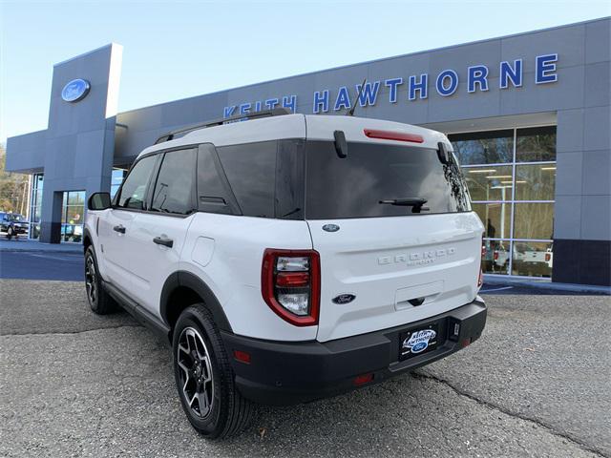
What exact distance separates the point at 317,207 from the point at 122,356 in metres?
2.82

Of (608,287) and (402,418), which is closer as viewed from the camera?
(402,418)

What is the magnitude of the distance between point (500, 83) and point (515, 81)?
1.20 ft

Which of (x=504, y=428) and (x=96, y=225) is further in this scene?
(x=96, y=225)

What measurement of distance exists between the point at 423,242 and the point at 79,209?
24372 millimetres

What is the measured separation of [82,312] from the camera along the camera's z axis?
5469 mm

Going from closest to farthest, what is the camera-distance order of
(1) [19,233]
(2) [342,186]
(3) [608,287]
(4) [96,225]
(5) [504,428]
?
(2) [342,186], (5) [504,428], (4) [96,225], (3) [608,287], (1) [19,233]

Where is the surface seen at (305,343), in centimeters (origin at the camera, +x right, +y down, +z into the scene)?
(0, 60, 212)

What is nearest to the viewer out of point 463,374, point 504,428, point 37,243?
point 504,428

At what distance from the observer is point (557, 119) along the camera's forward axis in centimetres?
1110

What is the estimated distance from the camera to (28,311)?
5535 millimetres

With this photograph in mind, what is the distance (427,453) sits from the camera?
96.7 inches

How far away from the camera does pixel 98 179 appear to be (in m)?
19.8

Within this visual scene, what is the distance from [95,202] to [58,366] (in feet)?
6.04

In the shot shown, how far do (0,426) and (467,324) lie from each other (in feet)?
10.6

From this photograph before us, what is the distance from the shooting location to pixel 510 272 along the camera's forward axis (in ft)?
41.0

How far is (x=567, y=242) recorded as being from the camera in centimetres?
1075

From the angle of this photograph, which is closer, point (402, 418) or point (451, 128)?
point (402, 418)

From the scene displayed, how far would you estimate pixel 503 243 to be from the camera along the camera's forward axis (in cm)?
1270

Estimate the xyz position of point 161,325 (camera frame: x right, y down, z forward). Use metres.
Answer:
(-1.11, 0.75, 3.11)

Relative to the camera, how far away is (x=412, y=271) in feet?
8.14

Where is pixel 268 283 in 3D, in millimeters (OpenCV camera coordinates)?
(-190, 283, 2080)

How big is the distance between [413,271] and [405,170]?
0.67 m
